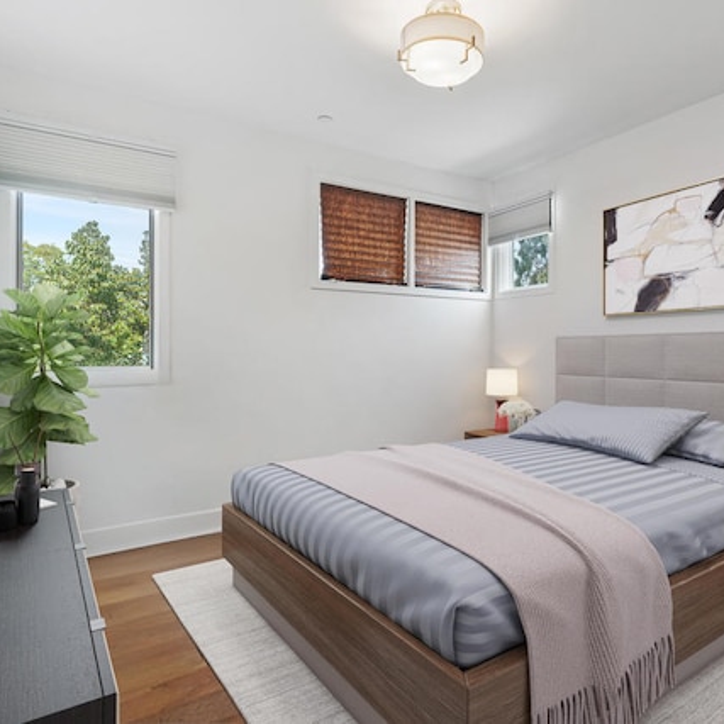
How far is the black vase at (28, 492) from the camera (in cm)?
197.3
